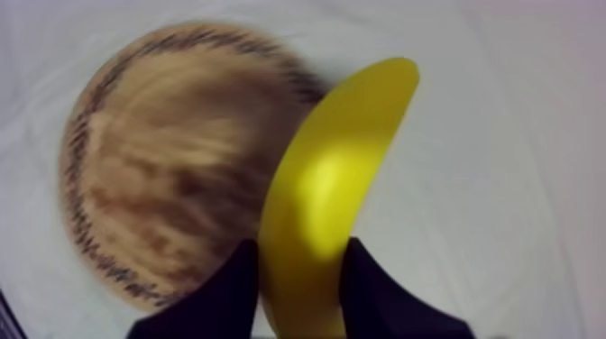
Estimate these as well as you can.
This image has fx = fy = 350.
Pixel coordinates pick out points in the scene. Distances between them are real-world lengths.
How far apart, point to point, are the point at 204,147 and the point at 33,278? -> 255 millimeters
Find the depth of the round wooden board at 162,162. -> 324 millimeters
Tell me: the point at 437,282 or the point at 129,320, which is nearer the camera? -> the point at 129,320
